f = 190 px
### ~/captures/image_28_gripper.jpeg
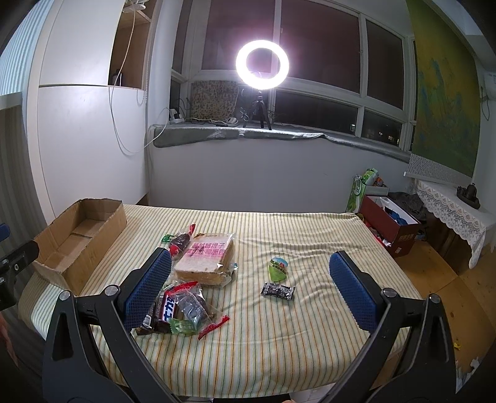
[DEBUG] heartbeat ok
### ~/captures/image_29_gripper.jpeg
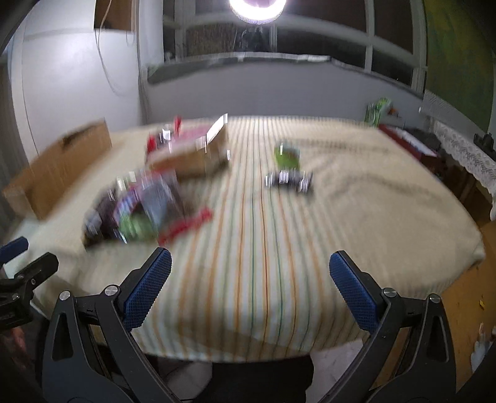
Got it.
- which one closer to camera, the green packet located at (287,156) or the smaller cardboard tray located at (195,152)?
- the smaller cardboard tray
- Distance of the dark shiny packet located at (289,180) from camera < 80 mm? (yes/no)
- no
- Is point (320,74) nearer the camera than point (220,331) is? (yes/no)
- no
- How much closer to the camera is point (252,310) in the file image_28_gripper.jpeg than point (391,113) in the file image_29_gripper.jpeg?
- 448 mm
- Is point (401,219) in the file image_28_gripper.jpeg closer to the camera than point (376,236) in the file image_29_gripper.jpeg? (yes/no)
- no
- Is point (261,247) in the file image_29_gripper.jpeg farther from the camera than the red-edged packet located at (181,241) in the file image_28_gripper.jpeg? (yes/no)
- no
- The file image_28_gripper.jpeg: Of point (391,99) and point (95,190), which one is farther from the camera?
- point (391,99)
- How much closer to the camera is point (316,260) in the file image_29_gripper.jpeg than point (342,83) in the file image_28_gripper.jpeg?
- 1256 mm
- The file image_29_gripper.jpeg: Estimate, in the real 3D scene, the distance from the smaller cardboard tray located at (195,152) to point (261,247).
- 123 mm
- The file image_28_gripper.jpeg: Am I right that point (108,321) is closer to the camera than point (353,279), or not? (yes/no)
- yes
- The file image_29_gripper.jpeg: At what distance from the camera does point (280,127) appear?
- 366 mm
